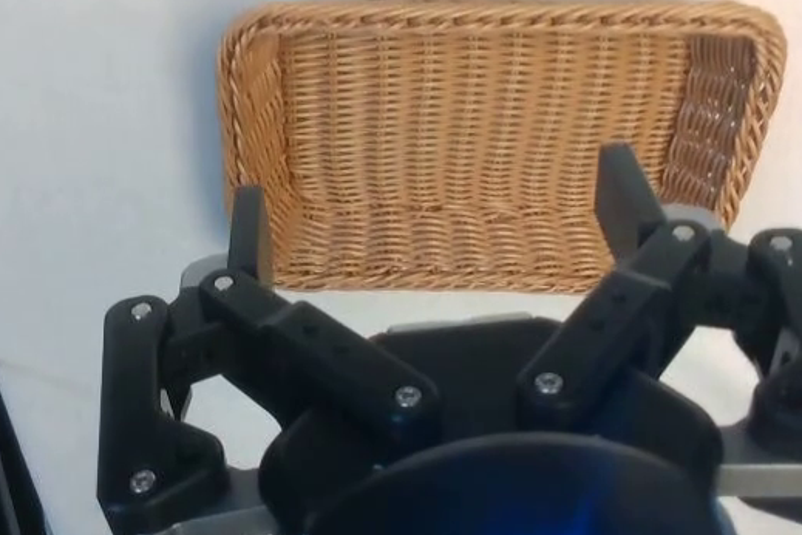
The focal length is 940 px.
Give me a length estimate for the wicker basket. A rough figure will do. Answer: 296 mm
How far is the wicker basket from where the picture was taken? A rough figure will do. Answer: 577 mm
